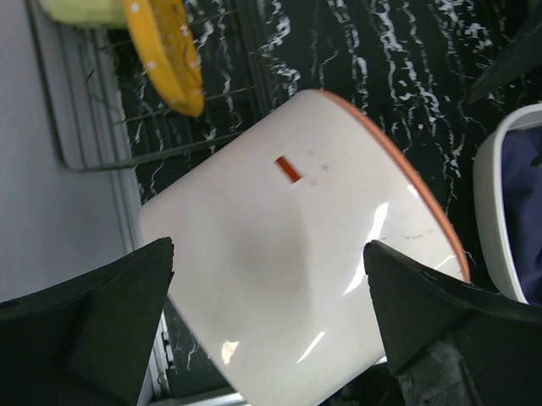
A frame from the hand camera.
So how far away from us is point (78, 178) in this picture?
38.7 centimetres.
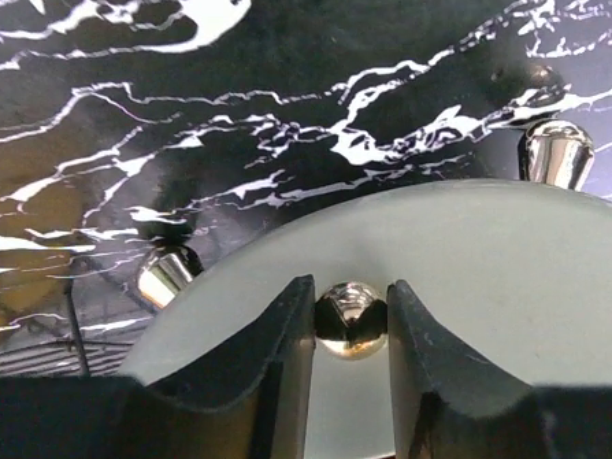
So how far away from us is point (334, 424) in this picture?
15.5 centimetres.
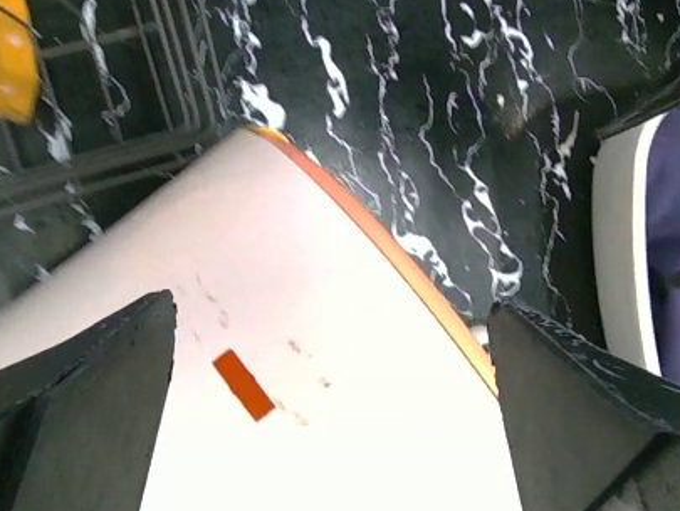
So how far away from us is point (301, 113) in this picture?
43.1 centimetres.
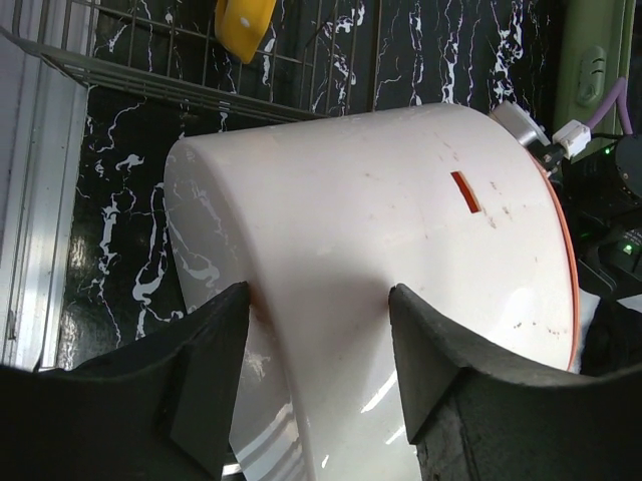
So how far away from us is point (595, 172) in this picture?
31.2 centimetres.
